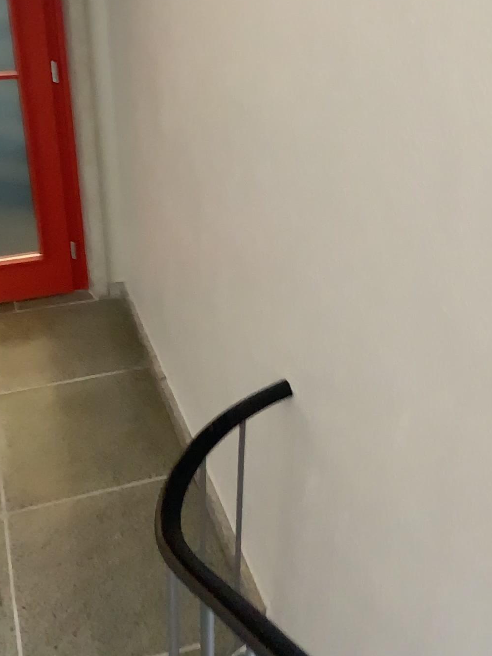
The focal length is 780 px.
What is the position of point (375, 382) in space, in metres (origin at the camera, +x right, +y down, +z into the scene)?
(0.23, 0.09, 1.38)

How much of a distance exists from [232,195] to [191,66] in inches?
17.6

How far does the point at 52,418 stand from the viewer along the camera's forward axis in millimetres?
3100

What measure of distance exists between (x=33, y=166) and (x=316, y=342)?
7.58 ft

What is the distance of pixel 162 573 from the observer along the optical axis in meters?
2.48

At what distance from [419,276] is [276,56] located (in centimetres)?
63

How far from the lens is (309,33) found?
139 cm

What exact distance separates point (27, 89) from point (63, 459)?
62.0 inches

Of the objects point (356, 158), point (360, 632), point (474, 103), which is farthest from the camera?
point (360, 632)

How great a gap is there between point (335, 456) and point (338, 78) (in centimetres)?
74

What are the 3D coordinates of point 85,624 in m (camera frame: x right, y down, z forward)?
(-0.47, 0.87, 2.33)

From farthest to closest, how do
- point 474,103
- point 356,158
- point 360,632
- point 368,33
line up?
point 360,632, point 356,158, point 368,33, point 474,103

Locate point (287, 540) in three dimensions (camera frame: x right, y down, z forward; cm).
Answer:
(10, 53, 200)

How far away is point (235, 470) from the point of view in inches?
82.7

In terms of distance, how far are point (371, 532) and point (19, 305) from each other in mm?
2678

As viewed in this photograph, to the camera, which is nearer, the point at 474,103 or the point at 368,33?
the point at 474,103

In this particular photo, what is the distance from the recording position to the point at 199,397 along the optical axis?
2.63 m

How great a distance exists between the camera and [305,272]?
5.25ft

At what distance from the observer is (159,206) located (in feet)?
9.26

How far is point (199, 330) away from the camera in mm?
2495

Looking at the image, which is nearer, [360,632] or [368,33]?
[368,33]

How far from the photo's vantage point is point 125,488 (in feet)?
9.15
